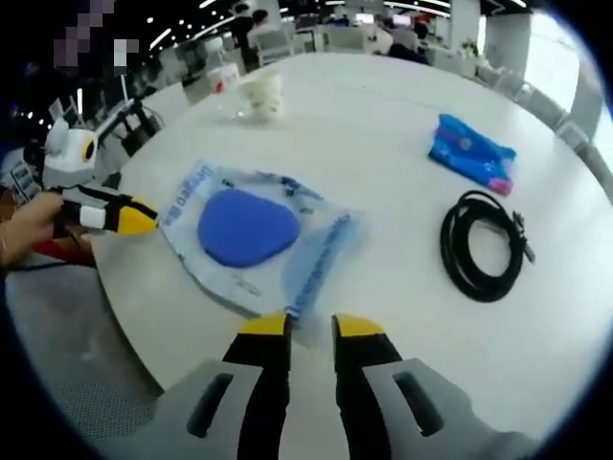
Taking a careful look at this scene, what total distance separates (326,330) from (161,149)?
1.559ft

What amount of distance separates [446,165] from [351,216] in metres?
0.16

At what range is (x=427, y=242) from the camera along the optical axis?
156 mm

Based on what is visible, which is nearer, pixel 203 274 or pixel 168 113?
pixel 203 274

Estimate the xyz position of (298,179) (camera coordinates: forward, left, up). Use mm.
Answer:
(217, 13, 51)

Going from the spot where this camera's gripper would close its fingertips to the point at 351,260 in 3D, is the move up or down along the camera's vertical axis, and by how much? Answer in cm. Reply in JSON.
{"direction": "up", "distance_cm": 2.9}

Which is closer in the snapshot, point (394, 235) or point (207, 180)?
point (394, 235)

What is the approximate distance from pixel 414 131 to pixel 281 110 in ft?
0.72

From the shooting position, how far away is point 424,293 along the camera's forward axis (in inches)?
5.24

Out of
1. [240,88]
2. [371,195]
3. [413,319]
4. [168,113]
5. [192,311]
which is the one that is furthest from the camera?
[168,113]

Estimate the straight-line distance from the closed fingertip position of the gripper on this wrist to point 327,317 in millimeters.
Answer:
12

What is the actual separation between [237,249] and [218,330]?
70 mm

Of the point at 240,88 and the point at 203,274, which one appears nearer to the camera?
the point at 203,274

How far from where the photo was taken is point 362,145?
0.24 m

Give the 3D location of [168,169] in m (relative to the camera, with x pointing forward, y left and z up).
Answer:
(0.284, 0.251, 0.101)

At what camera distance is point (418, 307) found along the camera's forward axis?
129 millimetres

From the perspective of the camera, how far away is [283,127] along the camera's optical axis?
288 mm

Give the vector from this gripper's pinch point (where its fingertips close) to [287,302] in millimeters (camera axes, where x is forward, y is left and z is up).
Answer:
(9, 27, 2)

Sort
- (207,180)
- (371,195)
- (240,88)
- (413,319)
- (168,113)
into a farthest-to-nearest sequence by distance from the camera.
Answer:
1. (168,113)
2. (240,88)
3. (207,180)
4. (371,195)
5. (413,319)

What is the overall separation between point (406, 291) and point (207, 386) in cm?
14.1

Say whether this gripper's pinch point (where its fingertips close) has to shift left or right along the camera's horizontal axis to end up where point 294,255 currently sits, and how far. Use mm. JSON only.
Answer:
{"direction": "left", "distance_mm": 24}

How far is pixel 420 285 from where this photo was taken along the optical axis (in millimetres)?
138

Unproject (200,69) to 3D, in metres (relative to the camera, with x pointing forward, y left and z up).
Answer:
(3.005, 2.450, 3.498)

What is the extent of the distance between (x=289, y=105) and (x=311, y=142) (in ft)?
0.50

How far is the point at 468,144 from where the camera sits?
0.626 feet

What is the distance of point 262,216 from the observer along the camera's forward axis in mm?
178

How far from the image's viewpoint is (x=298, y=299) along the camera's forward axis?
0.14m
